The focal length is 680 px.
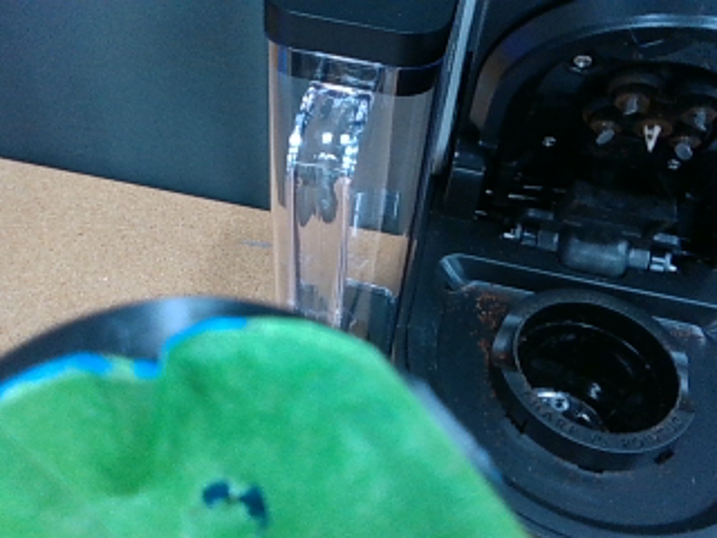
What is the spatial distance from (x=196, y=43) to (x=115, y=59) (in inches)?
3.00

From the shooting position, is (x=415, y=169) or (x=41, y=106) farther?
(x=41, y=106)

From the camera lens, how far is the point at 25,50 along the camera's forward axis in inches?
22.91

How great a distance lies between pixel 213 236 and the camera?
1.993 ft

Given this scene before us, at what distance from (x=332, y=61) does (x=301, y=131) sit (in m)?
0.031

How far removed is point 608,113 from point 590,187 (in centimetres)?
2.4

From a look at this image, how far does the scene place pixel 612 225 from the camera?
222 mm

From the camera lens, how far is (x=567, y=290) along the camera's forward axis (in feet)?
0.738

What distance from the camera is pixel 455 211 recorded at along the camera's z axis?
9.45 inches

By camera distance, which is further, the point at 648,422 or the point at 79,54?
the point at 79,54

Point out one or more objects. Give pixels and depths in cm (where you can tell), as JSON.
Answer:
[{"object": "round brew chamber", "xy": [588, 370], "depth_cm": 23.6}, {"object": "clear water tank", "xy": [348, 180]}]

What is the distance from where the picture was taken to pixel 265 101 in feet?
1.877

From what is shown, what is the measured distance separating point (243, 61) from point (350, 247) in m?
0.310

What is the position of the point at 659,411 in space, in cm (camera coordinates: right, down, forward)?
(8.6, 4.3, 20.6)

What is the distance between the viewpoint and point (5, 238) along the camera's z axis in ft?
1.911

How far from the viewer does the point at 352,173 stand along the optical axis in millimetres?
273

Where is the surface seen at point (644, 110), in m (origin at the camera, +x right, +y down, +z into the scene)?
(0.075, -0.043, 0.190)

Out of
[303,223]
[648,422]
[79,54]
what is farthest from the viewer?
[79,54]
